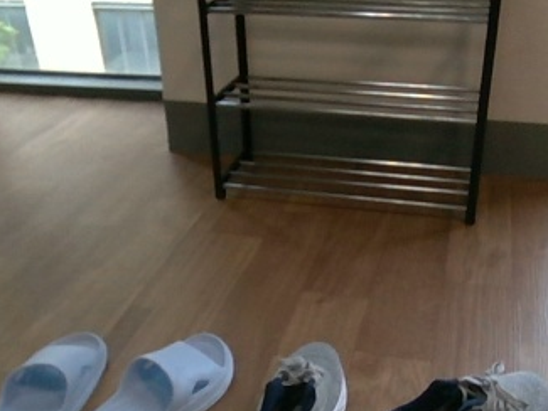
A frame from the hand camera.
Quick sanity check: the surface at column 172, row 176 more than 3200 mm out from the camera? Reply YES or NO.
NO

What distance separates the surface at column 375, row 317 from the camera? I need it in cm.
96.7 cm

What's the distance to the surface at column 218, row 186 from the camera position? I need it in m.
1.373 m

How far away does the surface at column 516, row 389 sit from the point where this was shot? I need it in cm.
70.7 cm

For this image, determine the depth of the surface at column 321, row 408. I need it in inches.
28.6 in

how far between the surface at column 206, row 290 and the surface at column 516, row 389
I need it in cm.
51.6 cm

